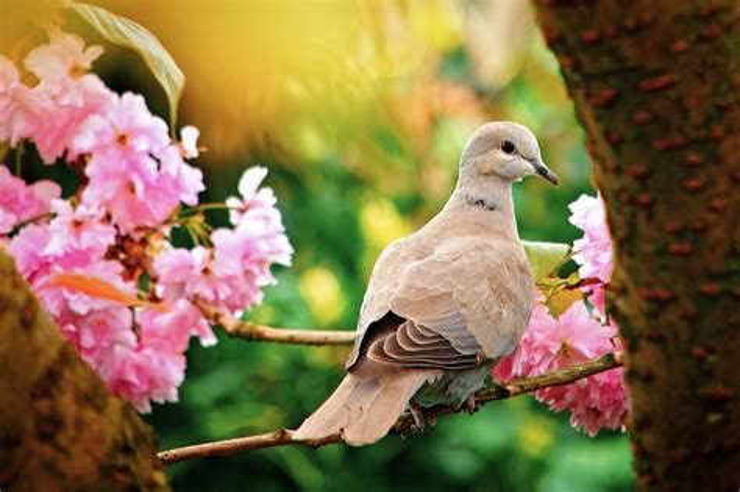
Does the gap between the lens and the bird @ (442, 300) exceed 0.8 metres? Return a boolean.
True
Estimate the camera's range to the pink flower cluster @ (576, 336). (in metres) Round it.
Roughly 1.47 metres from the viewpoint.
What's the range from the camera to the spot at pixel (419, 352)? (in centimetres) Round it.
Roughly 150 centimetres.
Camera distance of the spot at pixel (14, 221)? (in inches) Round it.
Estimated at 61 inches.
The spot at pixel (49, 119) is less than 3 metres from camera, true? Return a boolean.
True
